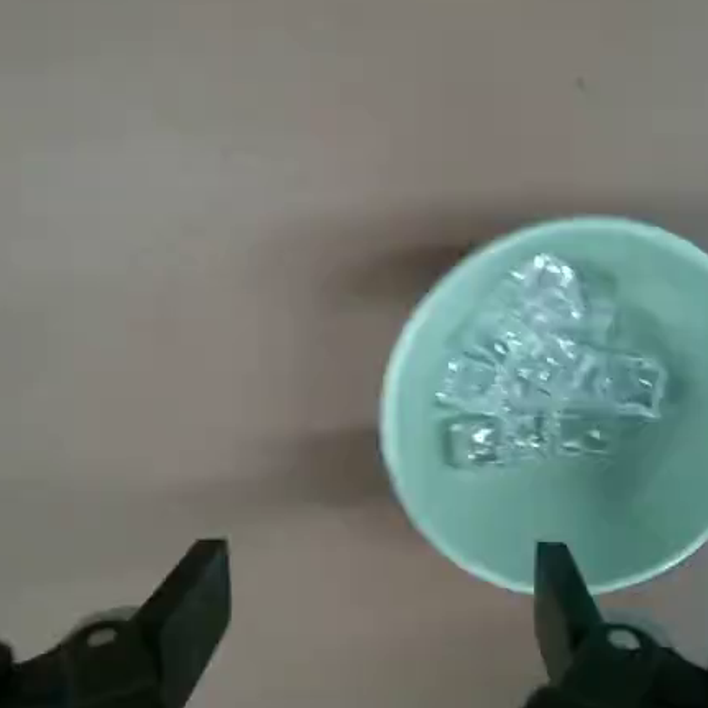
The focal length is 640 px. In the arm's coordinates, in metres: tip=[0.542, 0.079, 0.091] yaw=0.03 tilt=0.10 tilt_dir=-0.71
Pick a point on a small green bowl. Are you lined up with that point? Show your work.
Small green bowl: at (633, 516)
Spot straight below the gripper: (384, 439)
Gap right in the image: about 0.089 m
Gap up in the image: about -0.022 m
Image right, in the arm's axes = (cos(yaw), sin(yaw)) = (cos(0.03), sin(0.03)) = (1.000, 0.030)
Image up, in the arm's axes = (-sin(yaw), cos(yaw)) = (-0.030, 1.000)
Move = gap right * image right + gap up * image up = 0.089 * (1.000, 0.030) + (-0.022) * (-0.030, 1.000) = (0.090, -0.019) m
New position = tip + move = (0.542, 0.079) + (0.090, -0.019) = (0.632, 0.060) m
Length of the move = sqrt(0.090^2 + (-0.019)^2) = 0.092 m
Lined up (within 0.02 m)? 0.092 >= 0.02, so no
